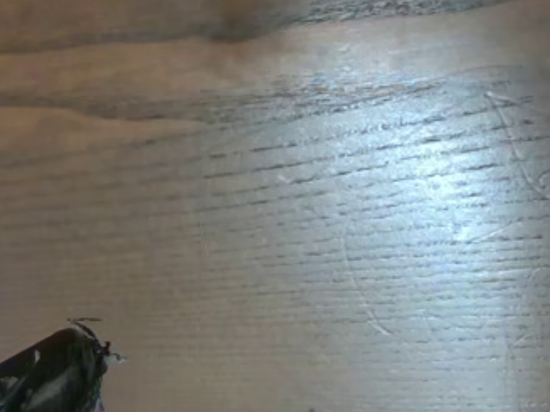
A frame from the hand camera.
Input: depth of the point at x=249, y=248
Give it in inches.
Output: 6 in
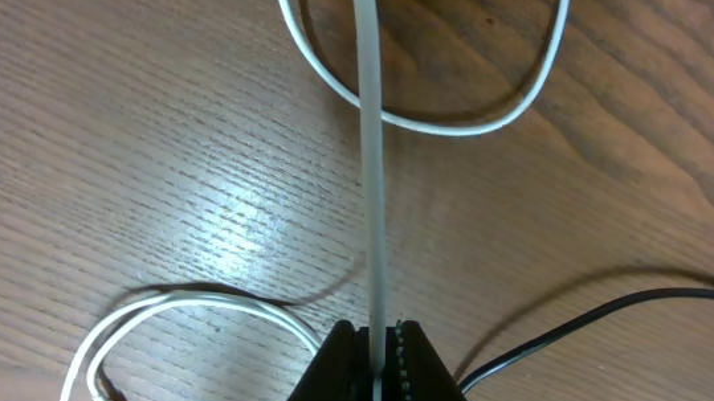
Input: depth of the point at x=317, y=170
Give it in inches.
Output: 7 in
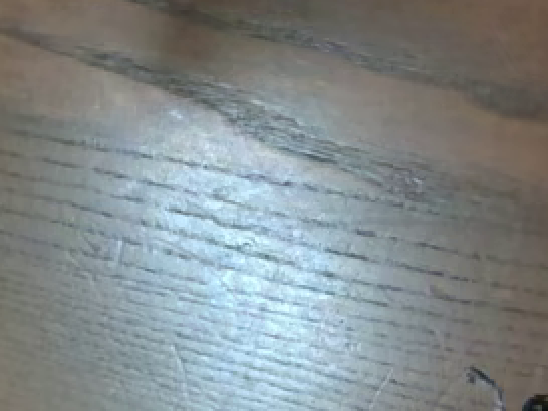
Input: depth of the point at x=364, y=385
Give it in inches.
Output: 6 in
